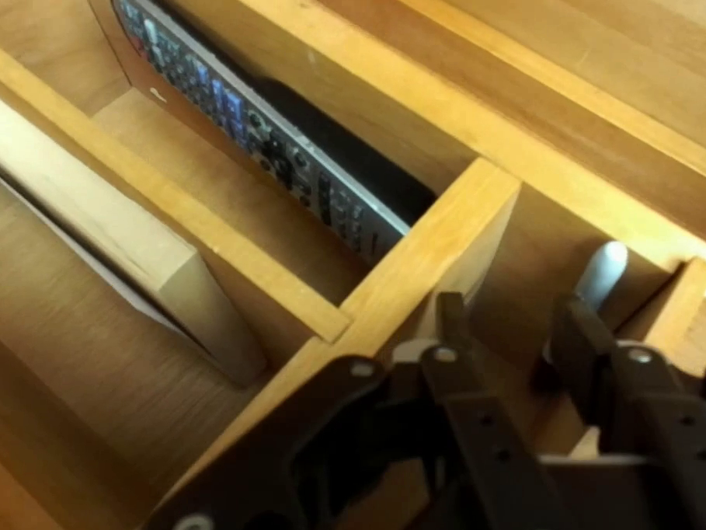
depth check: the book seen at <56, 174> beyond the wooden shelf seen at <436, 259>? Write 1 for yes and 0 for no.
1
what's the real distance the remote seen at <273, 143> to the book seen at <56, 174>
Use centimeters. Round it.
They're about 8 cm apart.
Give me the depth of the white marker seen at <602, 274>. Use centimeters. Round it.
It's 18 cm away.
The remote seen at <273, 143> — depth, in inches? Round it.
It's 10 in away.
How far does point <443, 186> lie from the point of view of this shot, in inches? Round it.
I'd estimate 9 in.
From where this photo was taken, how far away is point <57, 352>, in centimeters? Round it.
It's roughly 32 cm from the lens.
